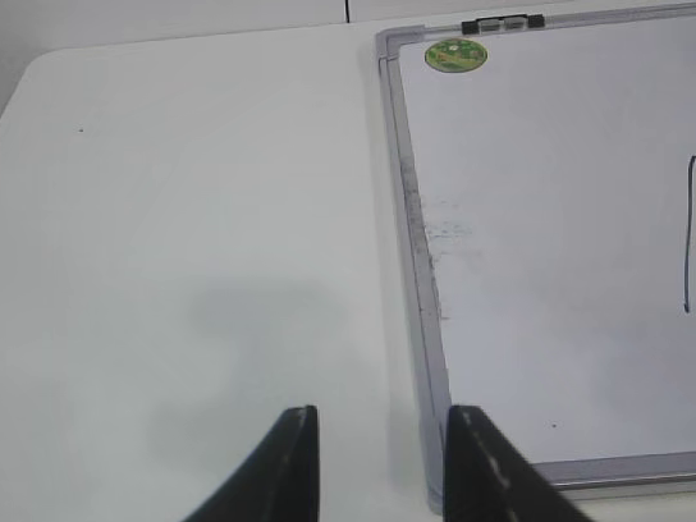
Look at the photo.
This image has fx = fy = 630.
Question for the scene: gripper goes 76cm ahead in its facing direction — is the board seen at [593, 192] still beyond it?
Nope.
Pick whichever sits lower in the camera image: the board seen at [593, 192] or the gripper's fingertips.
The gripper's fingertips.
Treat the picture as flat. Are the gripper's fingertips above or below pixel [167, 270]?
Below.
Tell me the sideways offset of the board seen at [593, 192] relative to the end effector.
Right 15.4cm.
